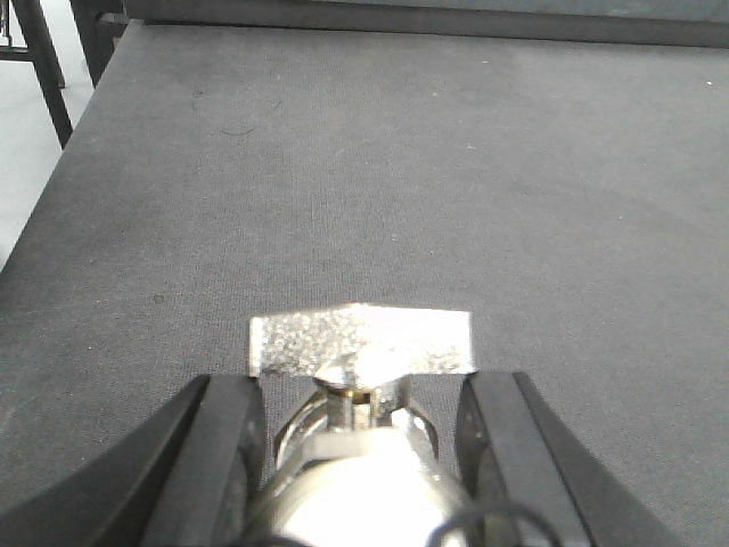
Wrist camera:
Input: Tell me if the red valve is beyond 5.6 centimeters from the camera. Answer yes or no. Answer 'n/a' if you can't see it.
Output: n/a
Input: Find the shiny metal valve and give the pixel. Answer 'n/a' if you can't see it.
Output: x=365, y=479
